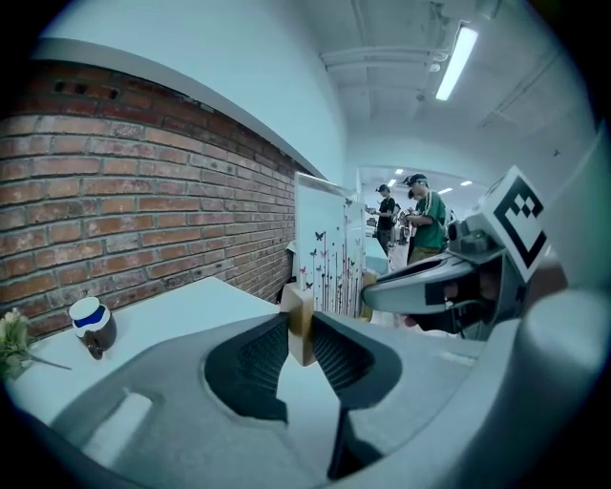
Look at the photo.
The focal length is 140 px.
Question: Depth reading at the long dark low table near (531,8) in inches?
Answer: I don't see any long dark low table in this image.

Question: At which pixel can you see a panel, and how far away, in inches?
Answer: (328,251), 4.7in

